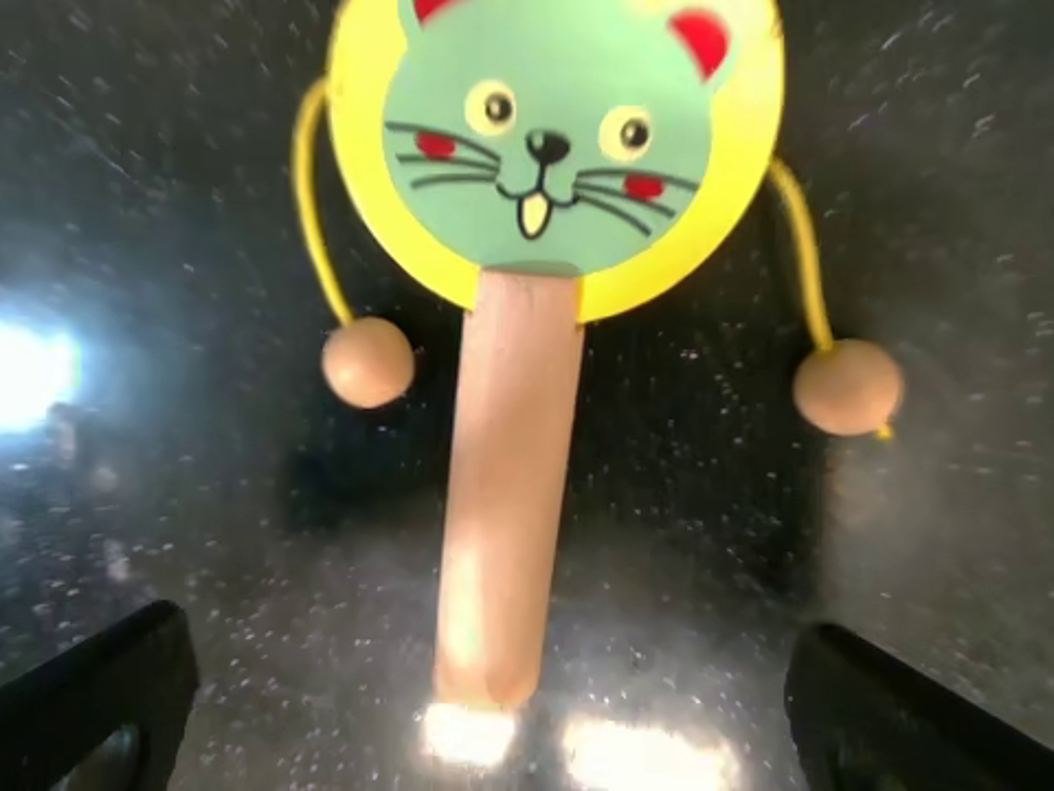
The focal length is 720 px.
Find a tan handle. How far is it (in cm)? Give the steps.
Position in the image: (519, 350)
Opposite edges: (448, 485), (560, 495)
Apparent size = sqrt((560 - 448)^2 + (495 - 485)^2) = 112 px
True size ≈ 1.3 cm
Depth = focal length * true size / apparent size = 720 * 1.3 / 112 = 8.4 cm
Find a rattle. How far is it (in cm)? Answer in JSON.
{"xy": [554, 128], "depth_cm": 7.1}
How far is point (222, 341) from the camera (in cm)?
9.7
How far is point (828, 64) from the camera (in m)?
0.081
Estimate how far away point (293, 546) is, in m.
0.106
